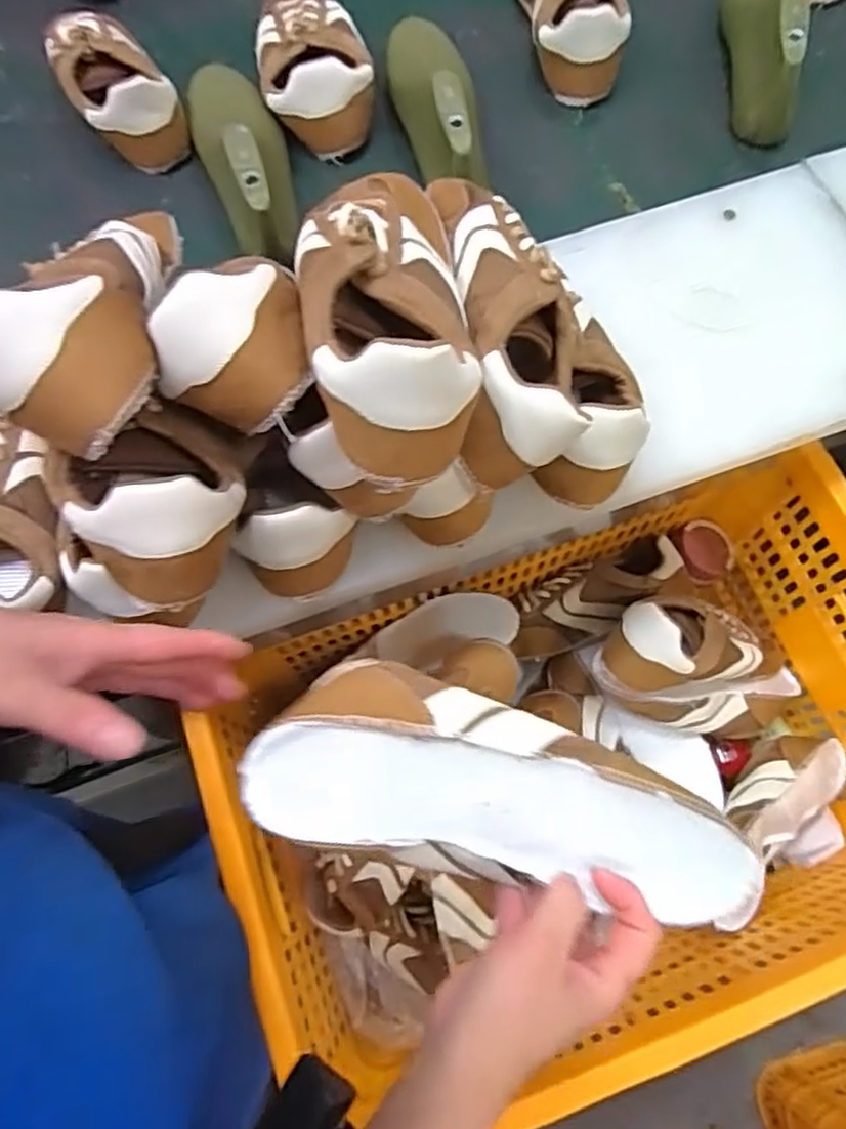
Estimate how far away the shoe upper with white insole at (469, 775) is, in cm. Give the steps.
Edges: (247, 750), (764, 865)
Real span ≈ 25.1 cm
Span in the image = sqrt((764 - 247)^2 + (865 - 750)^2) = 530 px
Focal length ≈ 710 px
Depth = focal length * real span / span in the image = 710 * 25.1 / 530 = 33.6 cm
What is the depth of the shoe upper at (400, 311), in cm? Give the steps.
Edges: (347, 184), (426, 482)
Real span ≈ 17.1 cm
Span in the image = sqrt((426 - 347)^2 + (482 - 184)^2) = 308 px
Depth = focal length * real span / span in the image = 710 * 17.1 / 308 = 39.4 cm
